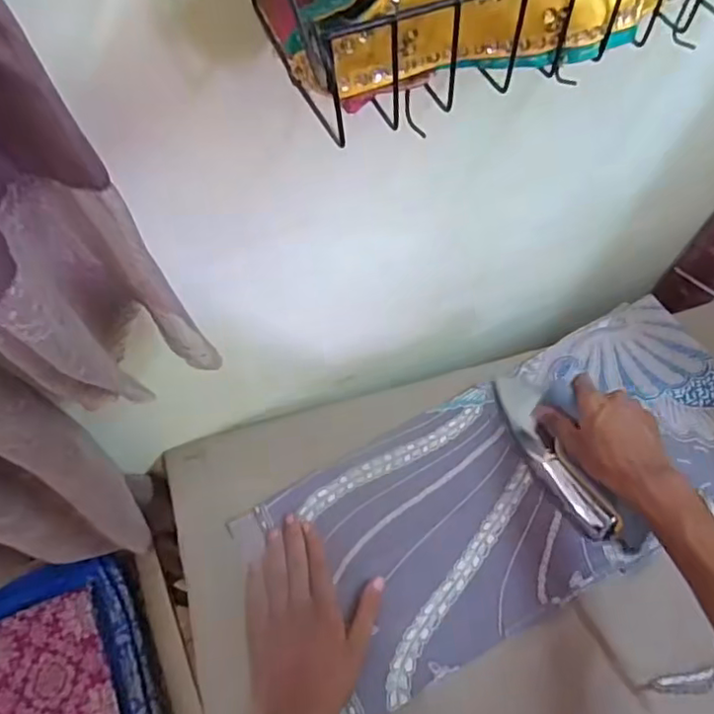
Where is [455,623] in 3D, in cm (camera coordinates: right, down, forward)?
(9.8, 25.9, 57.5)

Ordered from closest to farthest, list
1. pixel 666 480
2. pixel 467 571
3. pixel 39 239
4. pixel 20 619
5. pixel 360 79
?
1. pixel 360 79
2. pixel 39 239
3. pixel 666 480
4. pixel 467 571
5. pixel 20 619

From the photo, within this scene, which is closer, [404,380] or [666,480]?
[666,480]

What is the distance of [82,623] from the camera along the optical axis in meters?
0.69

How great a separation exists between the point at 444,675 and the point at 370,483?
200 mm

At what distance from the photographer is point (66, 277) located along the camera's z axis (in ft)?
1.26

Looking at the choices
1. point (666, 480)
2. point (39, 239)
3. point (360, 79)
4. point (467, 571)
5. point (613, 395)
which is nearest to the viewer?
point (360, 79)

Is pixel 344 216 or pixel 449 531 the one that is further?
pixel 449 531

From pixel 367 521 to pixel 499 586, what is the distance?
0.15m

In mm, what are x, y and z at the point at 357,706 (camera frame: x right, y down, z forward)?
(3, 315, 543)

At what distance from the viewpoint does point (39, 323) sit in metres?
0.34

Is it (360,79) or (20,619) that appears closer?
(360,79)

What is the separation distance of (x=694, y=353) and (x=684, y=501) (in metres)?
0.32

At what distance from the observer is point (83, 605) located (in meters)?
0.69

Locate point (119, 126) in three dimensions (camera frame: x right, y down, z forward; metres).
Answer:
(-0.127, -0.125, 0.338)

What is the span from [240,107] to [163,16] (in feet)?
0.22

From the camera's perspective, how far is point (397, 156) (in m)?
0.45

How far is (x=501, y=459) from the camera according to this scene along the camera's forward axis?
658 millimetres

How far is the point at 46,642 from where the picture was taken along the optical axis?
68.2 centimetres

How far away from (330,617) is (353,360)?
11.34 inches

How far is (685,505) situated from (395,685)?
12.10 inches

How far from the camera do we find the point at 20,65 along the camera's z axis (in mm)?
263

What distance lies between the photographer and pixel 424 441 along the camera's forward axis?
676 millimetres
